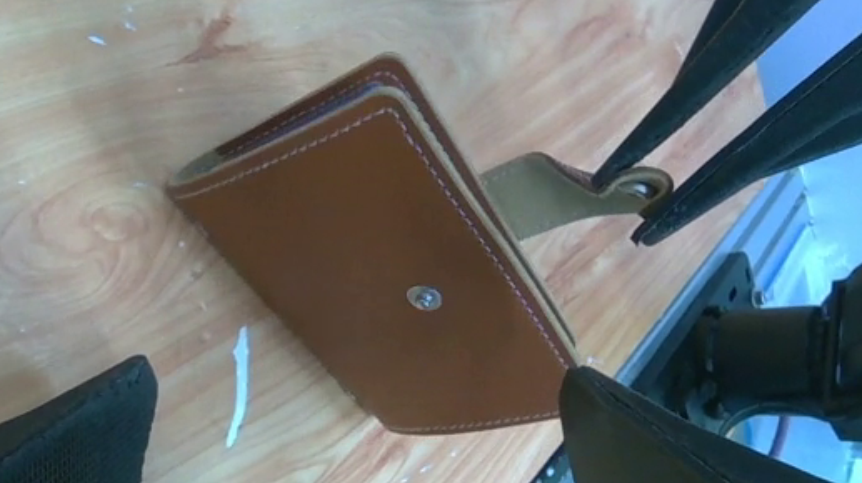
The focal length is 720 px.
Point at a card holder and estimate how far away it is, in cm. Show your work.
Pixel: (342, 207)
Edges: (219, 148), (562, 319)
Size in the image = √((562 - 219)² + (319 - 148)²) = 383 px
Real size ≈ 9.7 cm
Depth = focal length × real size / size in the image = 720 × 9.7 / 383 = 18.2 cm
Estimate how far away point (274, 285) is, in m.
0.202
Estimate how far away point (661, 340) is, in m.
0.401
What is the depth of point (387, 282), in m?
0.184
